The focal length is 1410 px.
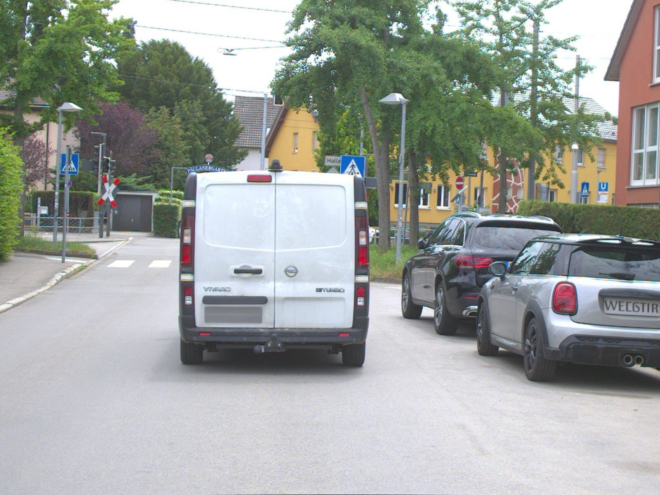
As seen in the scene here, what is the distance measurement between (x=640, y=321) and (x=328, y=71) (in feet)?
72.0

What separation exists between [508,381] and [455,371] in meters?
0.86

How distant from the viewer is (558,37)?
51008mm

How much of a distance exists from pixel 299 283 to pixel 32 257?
76.3ft

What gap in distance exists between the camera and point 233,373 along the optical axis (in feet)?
44.1

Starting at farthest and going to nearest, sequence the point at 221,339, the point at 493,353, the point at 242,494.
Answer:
the point at 493,353 → the point at 221,339 → the point at 242,494

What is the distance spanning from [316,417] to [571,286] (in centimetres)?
356

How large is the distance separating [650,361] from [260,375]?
3.63 meters

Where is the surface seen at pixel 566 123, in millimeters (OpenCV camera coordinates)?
(8929, -4640, 53277)

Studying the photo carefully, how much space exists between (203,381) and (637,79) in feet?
97.2

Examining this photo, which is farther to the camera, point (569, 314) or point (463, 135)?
point (463, 135)

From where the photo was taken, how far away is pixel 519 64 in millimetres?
47307

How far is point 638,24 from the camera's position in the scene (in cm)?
3943

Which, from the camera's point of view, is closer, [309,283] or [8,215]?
[309,283]

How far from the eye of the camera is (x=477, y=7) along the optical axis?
5066cm

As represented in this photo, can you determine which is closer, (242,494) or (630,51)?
(242,494)

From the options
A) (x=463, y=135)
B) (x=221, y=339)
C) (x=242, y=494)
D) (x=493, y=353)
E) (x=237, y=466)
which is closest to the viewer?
(x=242, y=494)

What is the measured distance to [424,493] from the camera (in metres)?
7.89

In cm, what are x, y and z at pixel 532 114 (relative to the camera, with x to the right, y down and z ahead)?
(735, -479, 5130)

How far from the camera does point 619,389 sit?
13.4m

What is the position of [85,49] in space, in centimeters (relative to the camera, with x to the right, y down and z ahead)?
(-687, -552, 3964)

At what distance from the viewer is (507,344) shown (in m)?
15.3

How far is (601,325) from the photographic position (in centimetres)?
1313
